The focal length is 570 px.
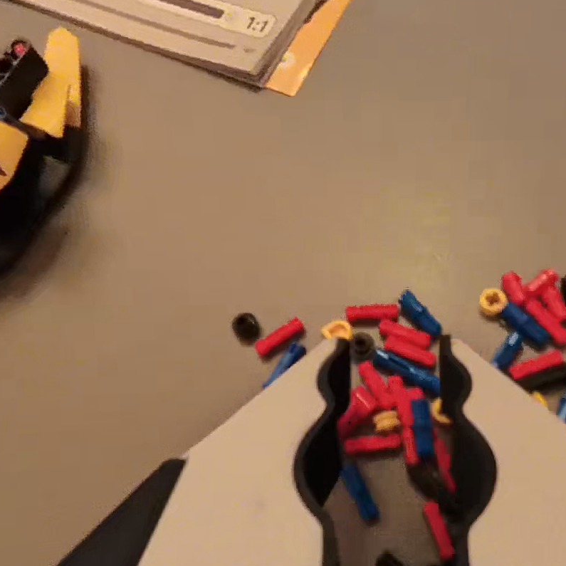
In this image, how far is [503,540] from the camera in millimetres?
69

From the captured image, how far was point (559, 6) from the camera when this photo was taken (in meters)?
0.21

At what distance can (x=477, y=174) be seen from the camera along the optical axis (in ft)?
0.61

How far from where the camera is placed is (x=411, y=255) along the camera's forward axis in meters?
0.18

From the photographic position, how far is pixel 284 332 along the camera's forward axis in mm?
173
